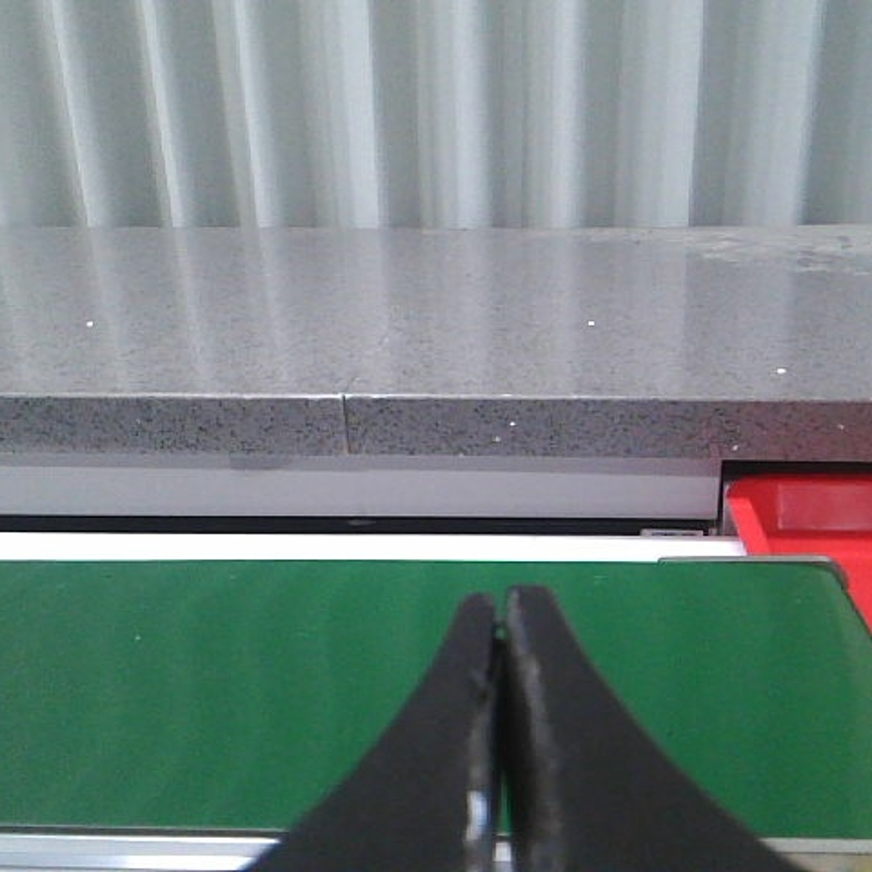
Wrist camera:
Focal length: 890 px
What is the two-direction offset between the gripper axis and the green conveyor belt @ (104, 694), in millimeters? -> left by 143, then down by 131
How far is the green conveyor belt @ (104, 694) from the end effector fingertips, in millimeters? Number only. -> 252
